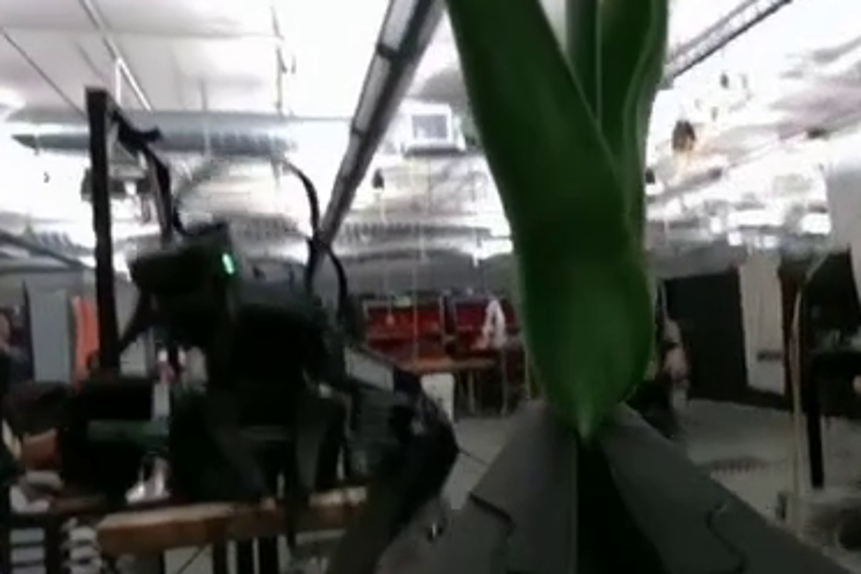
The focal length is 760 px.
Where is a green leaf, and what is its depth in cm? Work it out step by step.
Location: (582, 260)
Opposite edges: (491, 171), (603, 142)
Size in pixels = √((603 − 491)² + (171 − 142)²) = 116 px
Actual size ≈ 1.5 cm
Distance = focal length × actual size ÷ size in pixels = 760 × 1.5 ÷ 116 = 9.8 cm
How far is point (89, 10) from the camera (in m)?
3.80
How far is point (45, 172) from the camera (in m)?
4.86
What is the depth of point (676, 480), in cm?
7.7
